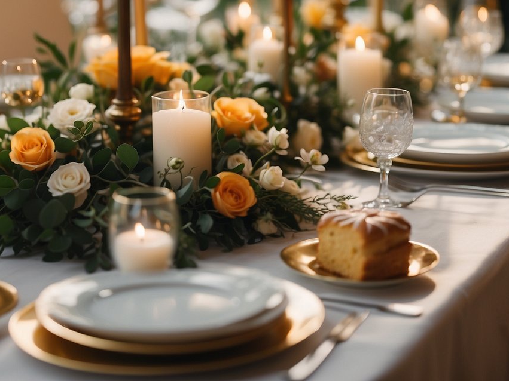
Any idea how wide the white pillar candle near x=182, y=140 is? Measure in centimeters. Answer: 7.8 centimeters.
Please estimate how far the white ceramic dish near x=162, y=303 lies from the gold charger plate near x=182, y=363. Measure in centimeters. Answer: 8.0 centimeters.
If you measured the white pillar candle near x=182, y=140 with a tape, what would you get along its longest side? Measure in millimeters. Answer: 127 millimeters.
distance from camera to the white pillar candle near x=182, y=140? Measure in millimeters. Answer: 1691 millimeters.
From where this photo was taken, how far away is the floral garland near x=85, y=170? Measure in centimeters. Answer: 162.8 centimeters.
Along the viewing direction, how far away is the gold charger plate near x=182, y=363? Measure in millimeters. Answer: 1297 millimeters.
